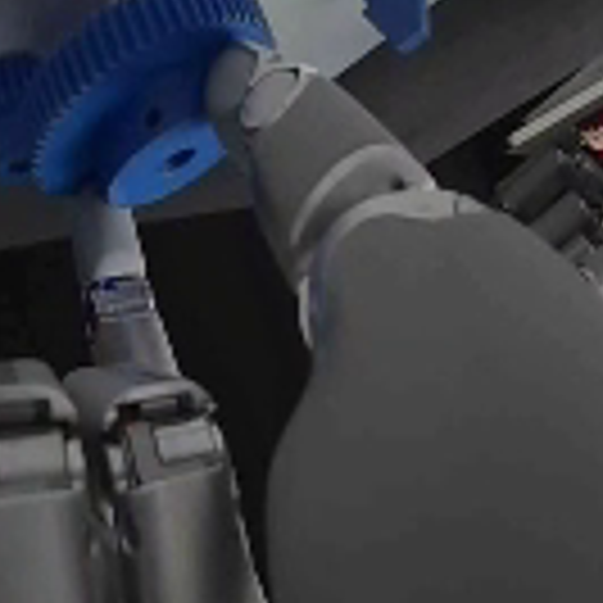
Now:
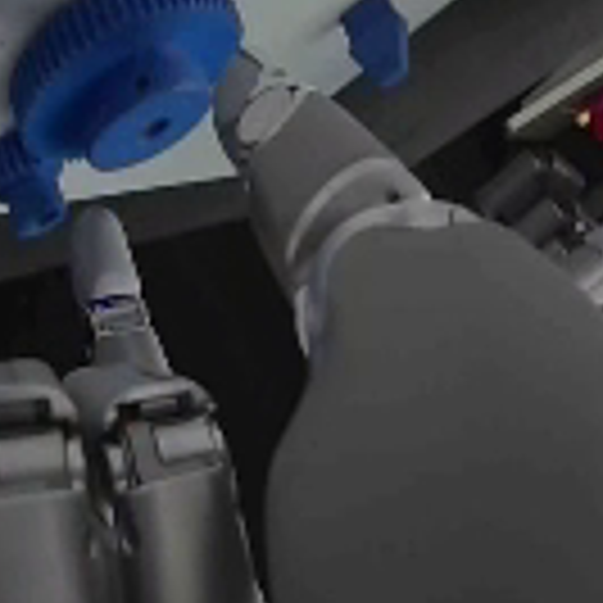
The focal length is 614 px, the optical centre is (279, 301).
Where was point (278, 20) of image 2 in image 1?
out of view
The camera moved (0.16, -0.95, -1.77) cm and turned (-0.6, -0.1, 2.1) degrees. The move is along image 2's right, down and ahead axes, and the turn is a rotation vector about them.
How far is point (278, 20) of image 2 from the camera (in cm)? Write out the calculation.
In image 1: out of view, so can't triangulate
Estimated depth ~ 19.3 cm
